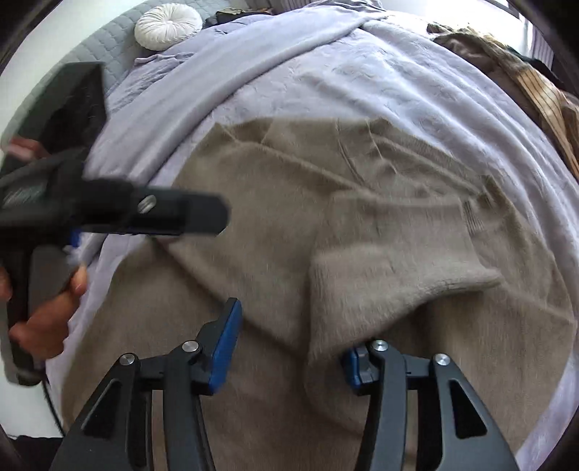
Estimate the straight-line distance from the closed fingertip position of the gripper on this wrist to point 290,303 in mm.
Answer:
22

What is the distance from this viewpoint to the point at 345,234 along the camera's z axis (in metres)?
0.152

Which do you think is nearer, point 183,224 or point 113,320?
point 183,224

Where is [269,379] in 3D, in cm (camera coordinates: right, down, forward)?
(-1.1, 9.0, 13.2)

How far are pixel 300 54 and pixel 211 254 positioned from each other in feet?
1.409

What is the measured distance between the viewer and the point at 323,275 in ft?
0.425

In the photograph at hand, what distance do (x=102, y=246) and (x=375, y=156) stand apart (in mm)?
349

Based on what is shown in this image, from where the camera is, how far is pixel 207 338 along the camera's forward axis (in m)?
0.085

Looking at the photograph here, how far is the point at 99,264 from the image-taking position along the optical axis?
0.227 m

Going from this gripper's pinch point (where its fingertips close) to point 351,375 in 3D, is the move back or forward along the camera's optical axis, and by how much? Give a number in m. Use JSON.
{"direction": "back", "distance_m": 0.057}

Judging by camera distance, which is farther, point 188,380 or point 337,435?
point 337,435

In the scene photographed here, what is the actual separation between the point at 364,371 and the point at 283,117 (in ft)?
0.887

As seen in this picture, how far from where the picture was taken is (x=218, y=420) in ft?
0.399

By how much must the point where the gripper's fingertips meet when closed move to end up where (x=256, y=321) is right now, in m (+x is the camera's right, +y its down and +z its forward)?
(-0.022, 0.017, 0.023)

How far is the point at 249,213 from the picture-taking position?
19.2 cm

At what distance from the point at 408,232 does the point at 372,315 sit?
0.256ft

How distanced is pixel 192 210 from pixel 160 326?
0.131 m

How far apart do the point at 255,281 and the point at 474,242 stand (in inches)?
7.17

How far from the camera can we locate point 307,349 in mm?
135

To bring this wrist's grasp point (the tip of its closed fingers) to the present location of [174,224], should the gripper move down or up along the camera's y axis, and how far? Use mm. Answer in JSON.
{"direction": "up", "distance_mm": 45}

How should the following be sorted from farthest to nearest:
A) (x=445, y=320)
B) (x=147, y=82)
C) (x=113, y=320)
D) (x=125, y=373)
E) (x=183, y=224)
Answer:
(x=147, y=82) > (x=113, y=320) > (x=445, y=320) > (x=183, y=224) > (x=125, y=373)

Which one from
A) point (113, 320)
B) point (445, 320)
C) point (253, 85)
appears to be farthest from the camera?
point (253, 85)

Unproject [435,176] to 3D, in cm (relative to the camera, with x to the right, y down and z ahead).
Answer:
(13.7, -6.3, 16.2)

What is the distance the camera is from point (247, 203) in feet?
0.648

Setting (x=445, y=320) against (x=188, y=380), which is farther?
(x=445, y=320)

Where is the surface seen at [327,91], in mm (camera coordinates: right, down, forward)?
(58, -210, 246)

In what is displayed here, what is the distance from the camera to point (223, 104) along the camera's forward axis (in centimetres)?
28.3
